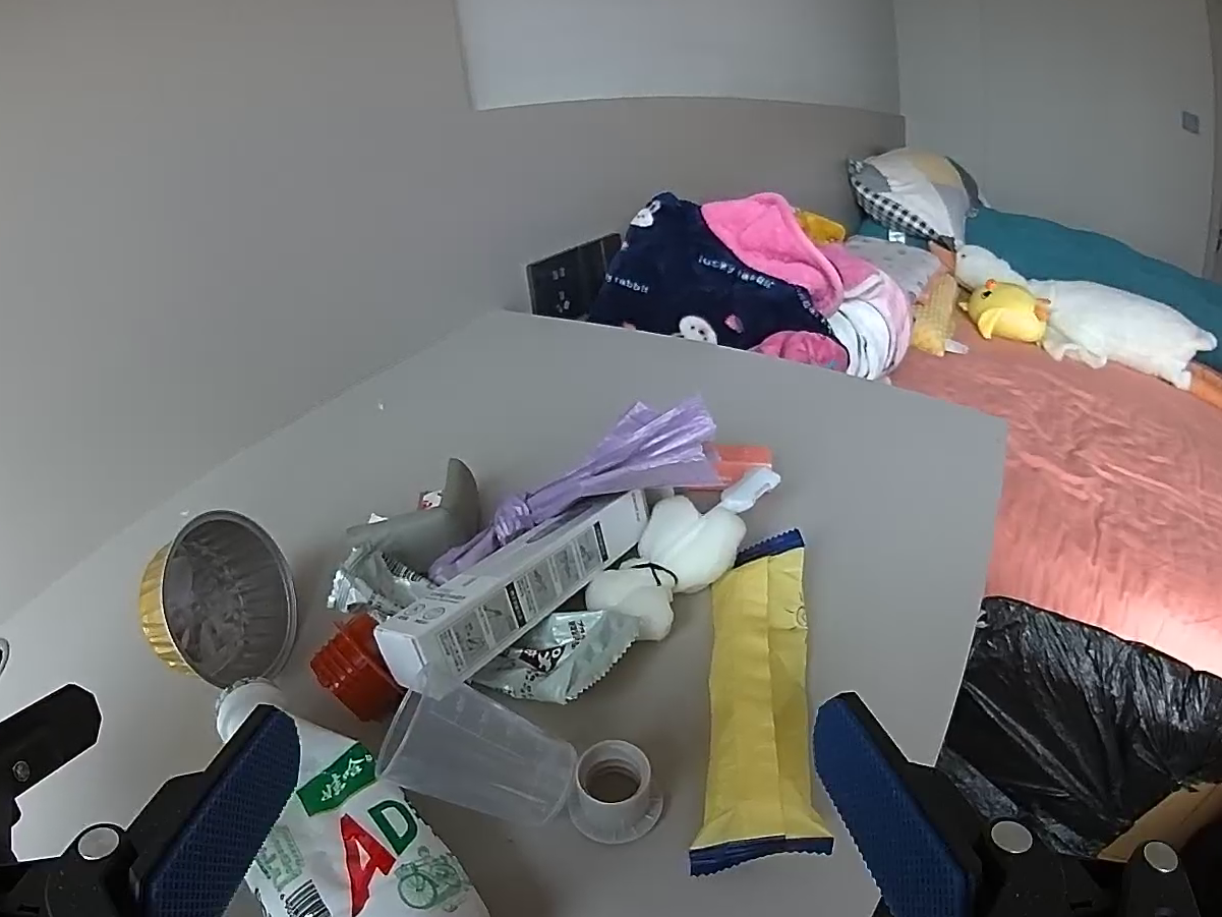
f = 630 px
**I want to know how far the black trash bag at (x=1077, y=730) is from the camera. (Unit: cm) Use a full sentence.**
The distance between the lens and the black trash bag at (x=1077, y=730) is 32.2 cm.

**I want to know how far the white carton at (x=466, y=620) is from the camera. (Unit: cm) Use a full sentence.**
The distance between the lens and the white carton at (x=466, y=620) is 21.5 cm.

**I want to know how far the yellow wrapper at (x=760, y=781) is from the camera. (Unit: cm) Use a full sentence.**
The distance between the lens and the yellow wrapper at (x=760, y=781) is 17.7 cm.

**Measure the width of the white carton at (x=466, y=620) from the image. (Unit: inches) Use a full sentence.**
A gripper closing on the white carton at (x=466, y=620) needs an opening of about 1.3 in.

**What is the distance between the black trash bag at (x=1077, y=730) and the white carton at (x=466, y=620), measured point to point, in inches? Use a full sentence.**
In the real scene, the black trash bag at (x=1077, y=730) and the white carton at (x=466, y=620) are separated by 17.4 in, point to point.

